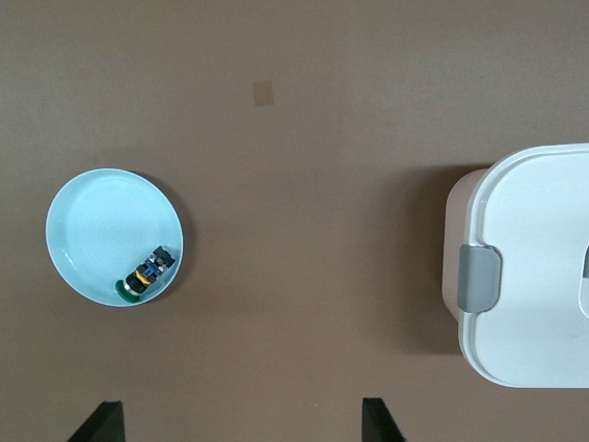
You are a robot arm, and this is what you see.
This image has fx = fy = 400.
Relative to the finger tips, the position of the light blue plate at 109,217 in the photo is higher.
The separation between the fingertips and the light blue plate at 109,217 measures 44.3 cm.
